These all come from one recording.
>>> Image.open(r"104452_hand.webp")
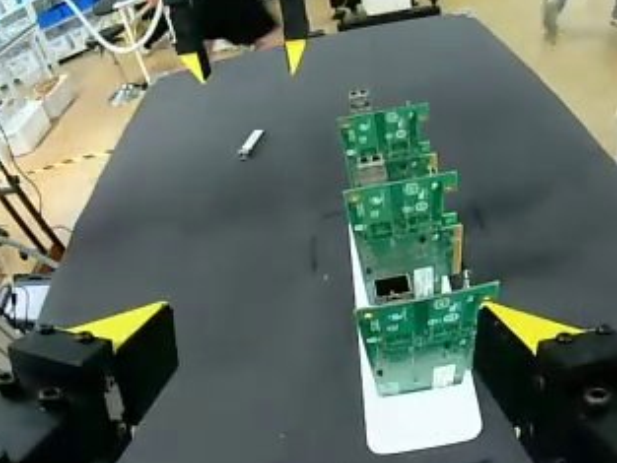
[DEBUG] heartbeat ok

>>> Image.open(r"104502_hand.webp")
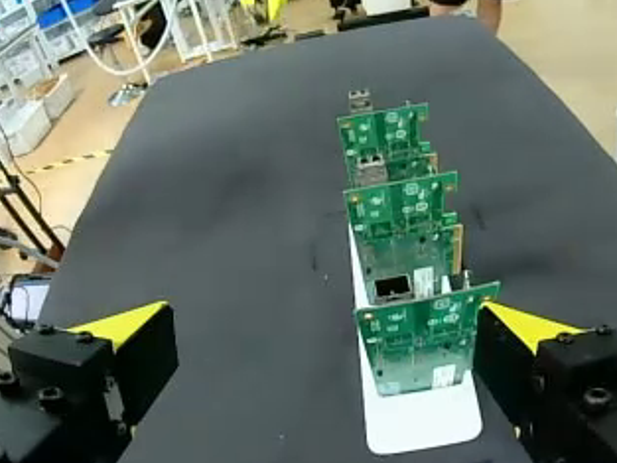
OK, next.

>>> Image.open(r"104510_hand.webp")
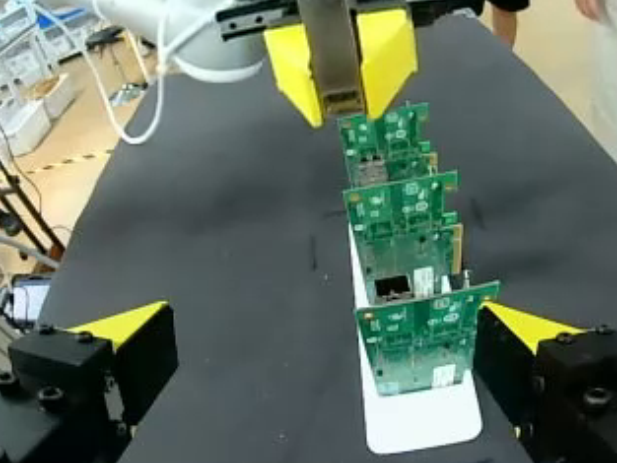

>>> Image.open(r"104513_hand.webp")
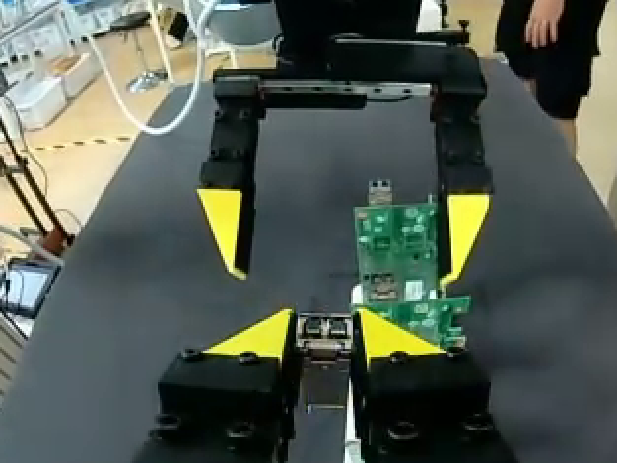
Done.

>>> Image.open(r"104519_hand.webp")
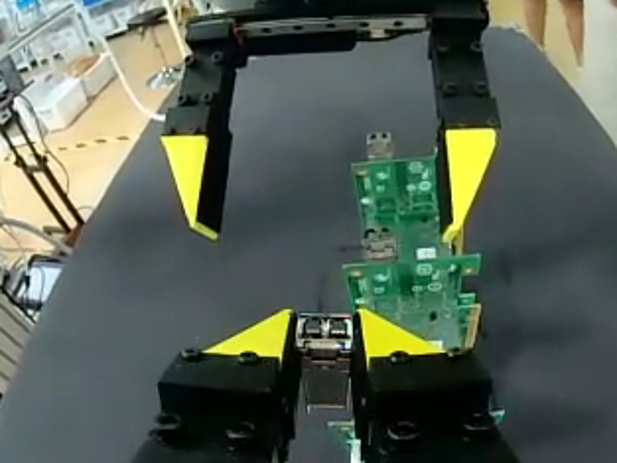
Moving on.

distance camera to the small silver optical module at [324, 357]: 112 millimetres.
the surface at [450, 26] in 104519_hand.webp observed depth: 155 millimetres.
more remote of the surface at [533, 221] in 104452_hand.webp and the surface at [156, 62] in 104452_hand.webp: The surface at [156, 62] in 104452_hand.webp.
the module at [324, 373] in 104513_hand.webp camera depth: 113 millimetres.
